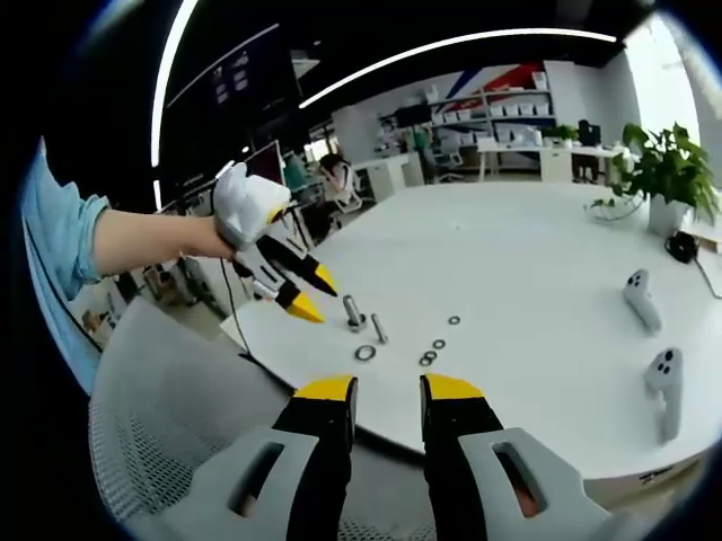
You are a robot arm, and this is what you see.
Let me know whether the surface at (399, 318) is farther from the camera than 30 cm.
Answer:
yes
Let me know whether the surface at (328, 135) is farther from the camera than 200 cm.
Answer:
yes
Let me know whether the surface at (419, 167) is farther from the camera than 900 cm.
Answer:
no
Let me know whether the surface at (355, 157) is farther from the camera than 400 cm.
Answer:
yes
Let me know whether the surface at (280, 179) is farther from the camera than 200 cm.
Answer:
no
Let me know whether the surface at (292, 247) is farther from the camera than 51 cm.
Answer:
no
